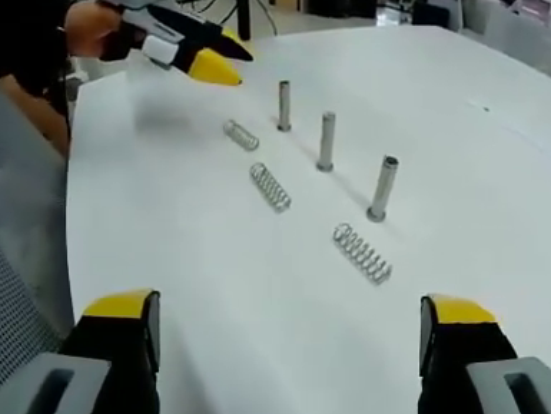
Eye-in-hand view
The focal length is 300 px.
What's the depth to the point at [242, 320]? Round it.

19 centimetres

If I'm looking through this camera, how far away is the point at [427, 185]? Round it.

27 centimetres

Would you say the point at [322, 192] sits under 12 centimetres away from the camera?

No

whats closer to the camera the point at [534, 99] or the point at [173, 380]

The point at [173, 380]

